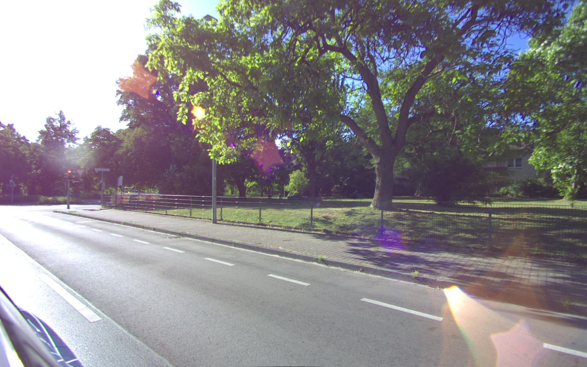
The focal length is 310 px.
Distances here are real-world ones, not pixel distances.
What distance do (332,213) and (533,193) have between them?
3494cm

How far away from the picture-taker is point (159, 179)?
24167mm

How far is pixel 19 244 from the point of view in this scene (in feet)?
28.6

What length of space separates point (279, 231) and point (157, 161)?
62.1 feet

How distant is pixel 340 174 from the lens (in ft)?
120

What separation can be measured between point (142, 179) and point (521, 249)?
24.1 meters

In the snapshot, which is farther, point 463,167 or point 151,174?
point 151,174

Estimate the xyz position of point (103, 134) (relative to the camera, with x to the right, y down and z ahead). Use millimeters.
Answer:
(-17149, -4302, 28189)

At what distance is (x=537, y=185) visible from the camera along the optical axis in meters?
35.0

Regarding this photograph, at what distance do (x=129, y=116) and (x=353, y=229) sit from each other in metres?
28.7

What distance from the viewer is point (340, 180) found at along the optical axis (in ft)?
121

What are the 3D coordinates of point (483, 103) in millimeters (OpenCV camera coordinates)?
(4425, -1749, 6943)

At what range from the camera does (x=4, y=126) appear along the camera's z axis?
5844 centimetres

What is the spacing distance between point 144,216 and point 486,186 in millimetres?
18792

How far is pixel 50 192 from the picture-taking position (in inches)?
2684

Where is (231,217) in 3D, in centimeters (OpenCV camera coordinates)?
(-278, 164, 1468)

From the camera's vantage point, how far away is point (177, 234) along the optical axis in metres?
10.8

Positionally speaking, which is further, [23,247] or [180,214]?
[180,214]

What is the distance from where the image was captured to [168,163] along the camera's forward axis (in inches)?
996

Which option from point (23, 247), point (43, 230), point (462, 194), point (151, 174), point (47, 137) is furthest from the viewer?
point (47, 137)

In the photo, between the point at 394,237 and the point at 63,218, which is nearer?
the point at 394,237

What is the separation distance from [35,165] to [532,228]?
6512 centimetres

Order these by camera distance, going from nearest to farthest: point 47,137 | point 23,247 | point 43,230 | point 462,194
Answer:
point 23,247 < point 43,230 < point 462,194 < point 47,137
